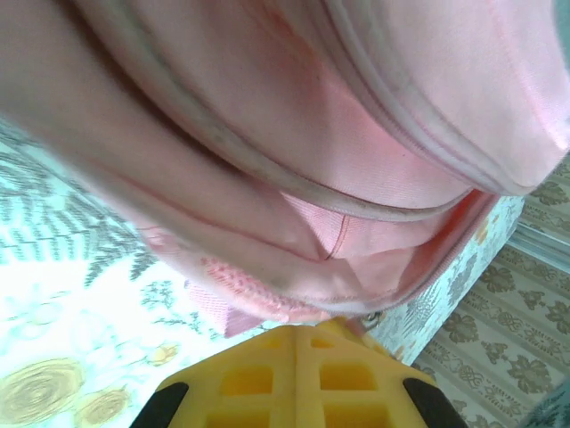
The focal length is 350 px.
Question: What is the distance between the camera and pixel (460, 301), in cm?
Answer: Roughly 75.4 centimeters from the viewpoint.

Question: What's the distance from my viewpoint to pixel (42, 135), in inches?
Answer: 3.5 inches, roughly.

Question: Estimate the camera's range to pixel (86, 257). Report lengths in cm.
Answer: Roughly 13.7 centimeters.

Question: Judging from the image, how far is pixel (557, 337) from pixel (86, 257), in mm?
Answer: Roughly 823 millimeters.

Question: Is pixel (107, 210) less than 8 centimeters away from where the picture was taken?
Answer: No

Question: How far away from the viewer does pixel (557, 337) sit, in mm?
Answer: 659 millimeters, roughly.

